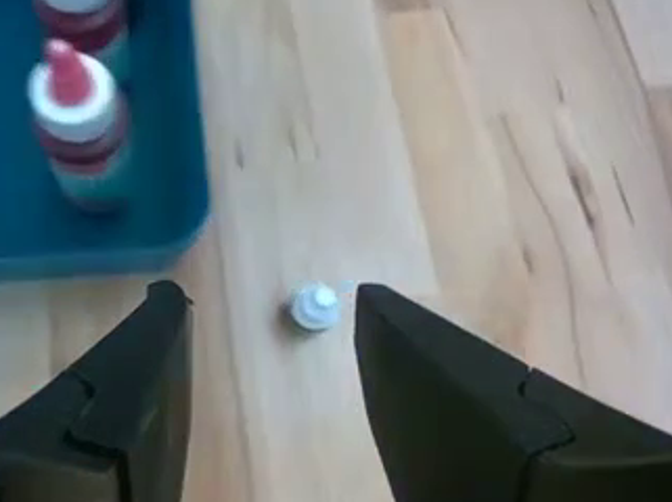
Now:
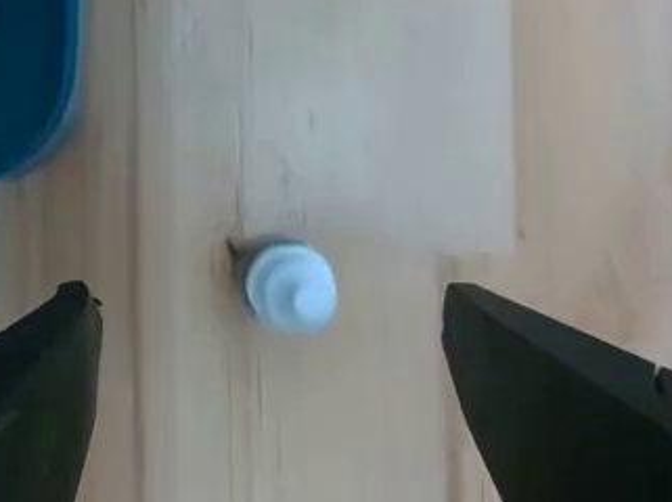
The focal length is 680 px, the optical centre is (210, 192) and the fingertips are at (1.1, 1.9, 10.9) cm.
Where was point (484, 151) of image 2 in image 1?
[410, 239]
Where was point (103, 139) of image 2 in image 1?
[204, 253]
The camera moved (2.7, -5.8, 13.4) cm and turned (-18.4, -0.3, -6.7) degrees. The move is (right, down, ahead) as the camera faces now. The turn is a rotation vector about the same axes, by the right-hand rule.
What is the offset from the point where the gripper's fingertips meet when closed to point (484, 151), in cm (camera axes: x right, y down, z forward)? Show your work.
Same point in image 1: (410, 239)
Lens distortion: small
Corrected for the turn = (410, 239) rotated by (18.4, 0.3, 6.7) degrees = (425, 42)
Shift in y = 42 − 151 = -109 px
Pixels from centre = 42 − 192 = -150 px
Depth = (focal length × move down − pixels from centre × move ahead) / shift = (680 × (-5.8) − (-150) × 13.4) / (-109) = (-3944 − (-2010)) / (-109) = -1934 / (-109) = 17.7 cm
Right of the camera = (x − centre x) × depth / focal length = (484 − 210) × 17.7 / 680 = 7.1 cm
Down from the camera = (y − centre y) × depth / focal length = (151 − 192) × 17.7 / 680 = -1.1 cm
From the fingertips = (right, down, depth) − fingertips = (7.1, -1.1, 17.7) − (1.1, 1.9, 10.9) = (6.0, -3.0, 6.8) cm
Would the fingertips close on that exact spot? no
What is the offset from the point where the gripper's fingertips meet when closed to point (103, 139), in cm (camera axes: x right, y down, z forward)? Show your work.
Same point in image 1: (204, 253)
Lens distortion: small
Corrected for the turn = (204, 253) rotated by (18.4, 0.3, 6.7) degrees = (213, 31)
Shift in x = 213 − 103 = 110 px
Pixels from centre = 213 − 210 = 3 px
Depth = (focal length × move right − pixels from centre × move ahead) / shift = (680 × 2.7 − 3 × 13.4) / 110 = (1836 − 40.2) / 110 = 1795.8 / 110 = 16.3 cm
Right of the camera = (x − centre x) × depth / focal length = (103 − 210) × 16.3 / 680 = -2.6 cm
Down from the camera = (y − centre y) × depth / focal length = (139 − 192) × 16.3 / 680 = -1.3 cm
From the fingertips = (right, down, depth) − fingertips = (-2.6, -1.3, 16.3) − (1.1, 1.9, 10.9) = (-3.7, -3.2, 5.4) cm
Would the fingertips close on that exact spot? no
